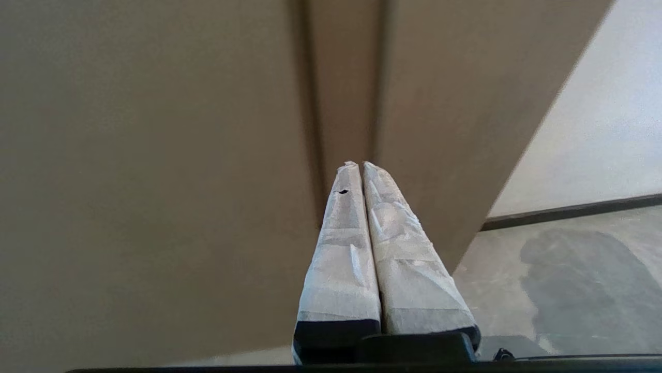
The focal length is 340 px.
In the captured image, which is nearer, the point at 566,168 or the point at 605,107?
the point at 605,107

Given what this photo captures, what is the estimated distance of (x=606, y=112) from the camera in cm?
60.1

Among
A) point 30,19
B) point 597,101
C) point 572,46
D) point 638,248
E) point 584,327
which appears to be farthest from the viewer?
point 638,248

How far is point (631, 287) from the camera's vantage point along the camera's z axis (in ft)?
2.504

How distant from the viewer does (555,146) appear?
0.659 metres

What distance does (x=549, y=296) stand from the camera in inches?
29.77

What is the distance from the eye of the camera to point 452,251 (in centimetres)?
58.9

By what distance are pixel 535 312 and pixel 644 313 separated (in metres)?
0.231

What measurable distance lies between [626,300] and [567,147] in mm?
385

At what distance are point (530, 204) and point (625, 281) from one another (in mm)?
263

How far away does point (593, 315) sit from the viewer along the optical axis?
728mm

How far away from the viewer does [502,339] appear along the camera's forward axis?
2.312 ft

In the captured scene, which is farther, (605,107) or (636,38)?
(605,107)

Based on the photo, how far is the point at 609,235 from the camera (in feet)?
2.763

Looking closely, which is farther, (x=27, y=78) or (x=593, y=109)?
(x=593, y=109)

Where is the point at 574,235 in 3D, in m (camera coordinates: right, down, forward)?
(0.619, 0.108, 0.847)

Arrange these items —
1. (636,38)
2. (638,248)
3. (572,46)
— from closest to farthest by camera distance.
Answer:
(572,46) < (636,38) < (638,248)

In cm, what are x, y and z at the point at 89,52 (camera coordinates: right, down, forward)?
(-14.4, -8.4, 20.2)

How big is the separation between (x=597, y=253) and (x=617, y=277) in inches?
2.51

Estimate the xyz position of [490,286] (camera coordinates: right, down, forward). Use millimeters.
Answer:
(370, 215, 776)

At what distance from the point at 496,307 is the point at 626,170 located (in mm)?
431

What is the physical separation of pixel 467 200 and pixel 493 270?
426mm

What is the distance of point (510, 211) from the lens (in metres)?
0.834
